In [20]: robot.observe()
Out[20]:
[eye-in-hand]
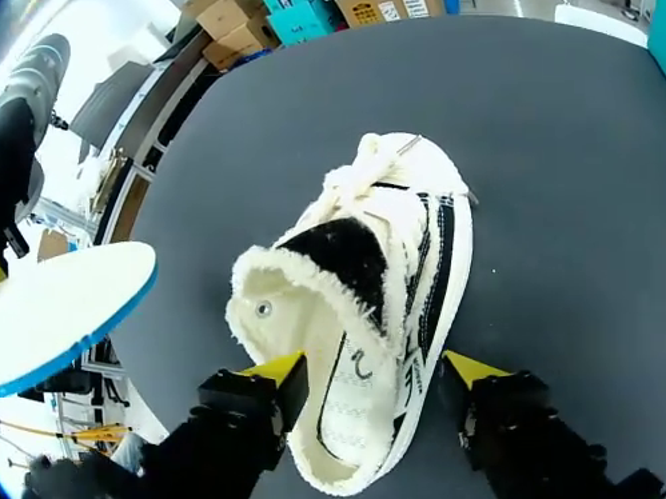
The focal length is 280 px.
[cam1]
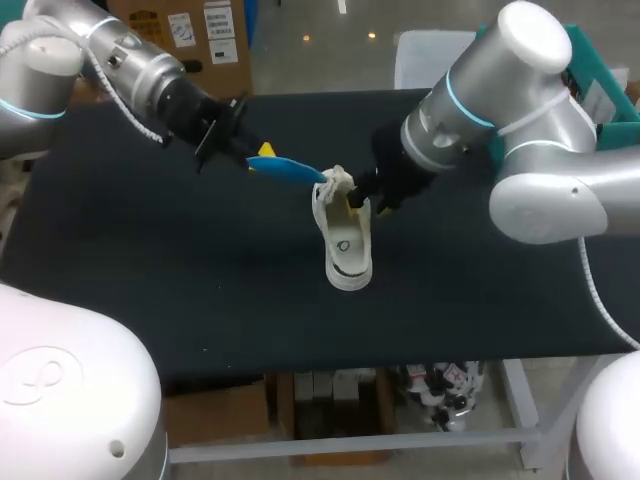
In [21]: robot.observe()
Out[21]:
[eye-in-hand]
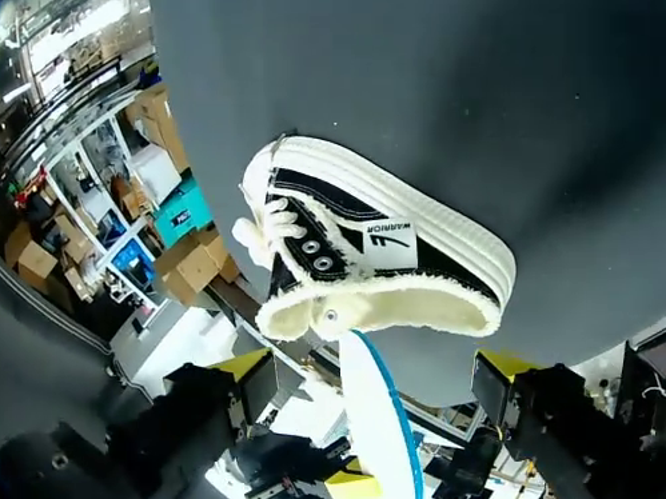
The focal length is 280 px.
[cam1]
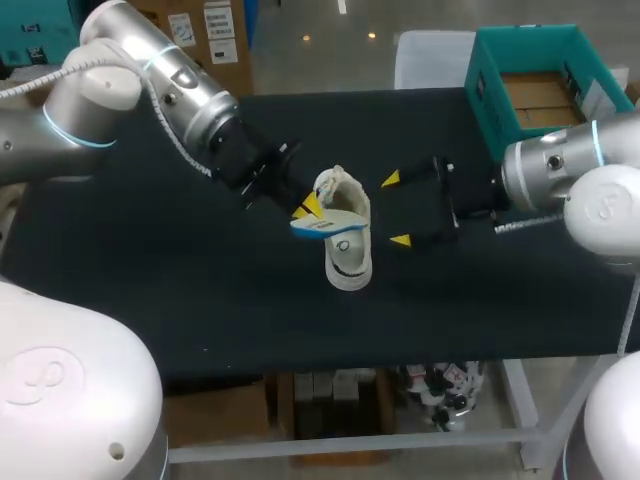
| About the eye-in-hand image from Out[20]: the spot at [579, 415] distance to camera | 10.7 cm |
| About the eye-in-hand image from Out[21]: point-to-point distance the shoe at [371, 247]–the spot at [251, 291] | 208.2 cm |
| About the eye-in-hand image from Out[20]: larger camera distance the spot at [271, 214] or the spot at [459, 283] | the spot at [271, 214] |
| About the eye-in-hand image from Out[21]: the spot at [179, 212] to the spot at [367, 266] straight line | 159.3 cm |
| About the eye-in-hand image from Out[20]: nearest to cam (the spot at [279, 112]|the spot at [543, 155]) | the spot at [543, 155] |
